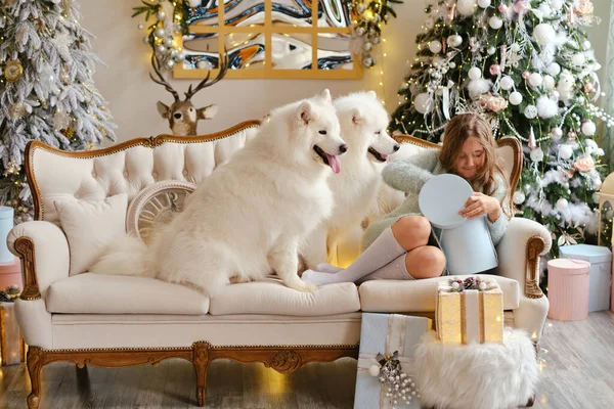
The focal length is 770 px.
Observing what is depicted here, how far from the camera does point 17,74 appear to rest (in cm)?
441

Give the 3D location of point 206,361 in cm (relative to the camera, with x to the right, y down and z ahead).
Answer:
(-37, 58, 286)

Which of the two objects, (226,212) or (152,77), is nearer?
(226,212)

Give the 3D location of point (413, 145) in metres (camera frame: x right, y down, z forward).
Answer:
(0.50, -0.27, 3.60)

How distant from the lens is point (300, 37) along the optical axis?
546cm

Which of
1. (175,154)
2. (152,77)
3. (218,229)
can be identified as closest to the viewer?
(218,229)

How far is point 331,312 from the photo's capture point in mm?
2846

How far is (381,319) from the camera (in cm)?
279

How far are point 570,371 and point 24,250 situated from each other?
7.42 ft

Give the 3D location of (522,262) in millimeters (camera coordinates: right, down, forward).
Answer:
(828, 222, 2961)

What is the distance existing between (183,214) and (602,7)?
340 cm

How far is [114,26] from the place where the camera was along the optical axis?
5.35 metres

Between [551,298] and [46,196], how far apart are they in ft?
8.45

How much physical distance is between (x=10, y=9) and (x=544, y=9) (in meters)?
3.03

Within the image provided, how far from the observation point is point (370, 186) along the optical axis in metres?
3.29

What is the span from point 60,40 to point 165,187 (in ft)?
5.51

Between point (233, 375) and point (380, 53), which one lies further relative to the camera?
point (380, 53)

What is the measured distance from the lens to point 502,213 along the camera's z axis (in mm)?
3068

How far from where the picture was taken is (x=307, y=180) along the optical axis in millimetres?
2924

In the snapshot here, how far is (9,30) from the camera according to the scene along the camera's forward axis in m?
4.39

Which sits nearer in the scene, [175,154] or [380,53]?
[175,154]

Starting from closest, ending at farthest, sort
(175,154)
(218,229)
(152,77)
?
1. (218,229)
2. (175,154)
3. (152,77)

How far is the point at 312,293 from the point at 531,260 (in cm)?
85
